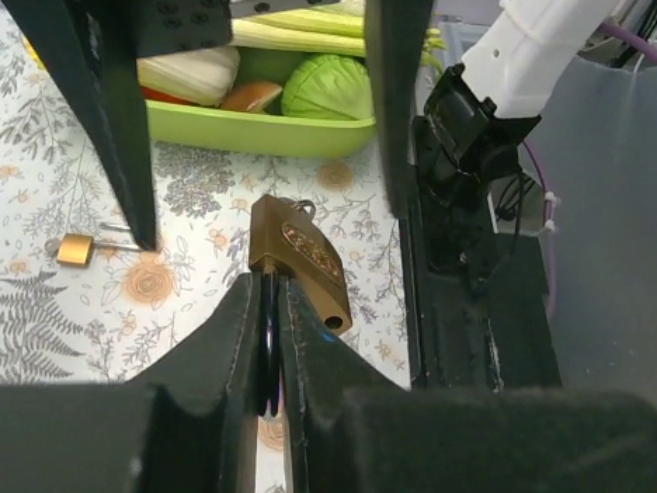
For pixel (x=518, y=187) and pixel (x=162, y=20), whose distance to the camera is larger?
pixel (x=518, y=187)

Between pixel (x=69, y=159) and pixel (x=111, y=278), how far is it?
15.3 centimetres

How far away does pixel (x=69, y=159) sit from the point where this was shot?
54.6 centimetres

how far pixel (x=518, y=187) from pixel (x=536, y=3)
23.6 centimetres

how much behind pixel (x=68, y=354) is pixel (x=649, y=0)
24.4 centimetres

